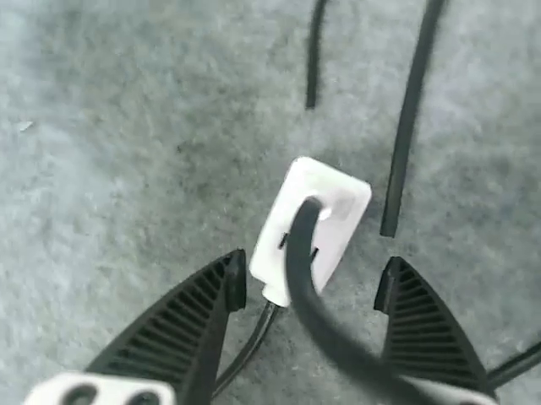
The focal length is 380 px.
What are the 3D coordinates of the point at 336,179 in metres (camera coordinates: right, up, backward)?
(0.019, 0.008, -0.130)

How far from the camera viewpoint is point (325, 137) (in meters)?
0.151

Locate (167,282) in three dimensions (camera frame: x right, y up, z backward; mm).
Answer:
(-49, -35, -170)

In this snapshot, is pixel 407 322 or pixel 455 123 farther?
pixel 455 123

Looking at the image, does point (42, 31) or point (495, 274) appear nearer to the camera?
point (495, 274)

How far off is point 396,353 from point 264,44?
12.5 cm

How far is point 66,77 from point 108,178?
5.3 cm

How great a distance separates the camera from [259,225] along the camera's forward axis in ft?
0.520

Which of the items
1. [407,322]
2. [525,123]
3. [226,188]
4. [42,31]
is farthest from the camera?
[42,31]

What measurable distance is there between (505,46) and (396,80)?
38 millimetres

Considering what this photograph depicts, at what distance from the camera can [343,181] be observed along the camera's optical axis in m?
0.129

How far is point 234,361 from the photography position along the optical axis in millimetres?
162

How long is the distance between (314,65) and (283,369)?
0.406ft

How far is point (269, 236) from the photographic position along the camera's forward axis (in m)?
0.141

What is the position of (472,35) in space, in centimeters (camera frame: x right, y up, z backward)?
(7.0, 6.0, -13.7)

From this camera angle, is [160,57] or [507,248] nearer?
[507,248]

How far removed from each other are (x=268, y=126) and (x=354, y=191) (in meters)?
0.049

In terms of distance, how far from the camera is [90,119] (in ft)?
0.580

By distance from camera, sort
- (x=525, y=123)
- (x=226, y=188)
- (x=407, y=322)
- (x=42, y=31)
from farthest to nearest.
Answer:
1. (x=42, y=31)
2. (x=226, y=188)
3. (x=525, y=123)
4. (x=407, y=322)

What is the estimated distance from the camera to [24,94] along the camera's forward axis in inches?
7.33

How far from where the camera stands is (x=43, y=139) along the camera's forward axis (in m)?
0.184

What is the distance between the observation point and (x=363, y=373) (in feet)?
0.249

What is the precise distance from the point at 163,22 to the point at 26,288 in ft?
0.472
